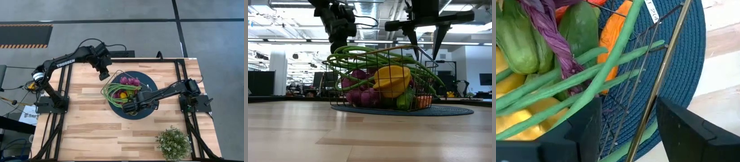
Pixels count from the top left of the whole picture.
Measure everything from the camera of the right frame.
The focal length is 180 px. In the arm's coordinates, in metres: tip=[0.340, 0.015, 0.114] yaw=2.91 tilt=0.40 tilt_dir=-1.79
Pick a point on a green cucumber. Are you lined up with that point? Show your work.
Green cucumber: at (516, 34)
Going straight down, the gripper lands at: (620, 92)
Offset right in the picture ≈ -0.086 m
Offset up in the picture ≈ 0.052 m
Picture right, in the arm's axes = (cos(yaw), sin(yaw)) = (cos(2.91), sin(2.91)) = (-0.973, 0.230)
Picture up, in the arm's axes = (-sin(yaw), cos(yaw)) = (-0.230, -0.973)
Move = offset right × picture right + offset up × picture up = -0.086 × (-0.973, 0.230) + 0.052 × (-0.230, -0.973) = (0.072, -0.070) m
Goal = tip + move = (0.340, 0.015) + (0.072, -0.070) = (0.412, -0.055) m
Length of the move = √(0.072² + (-0.070)²) = 0.100 m
Lined up (within 0.02 m)? 0.100 ≥ 0.02, so no
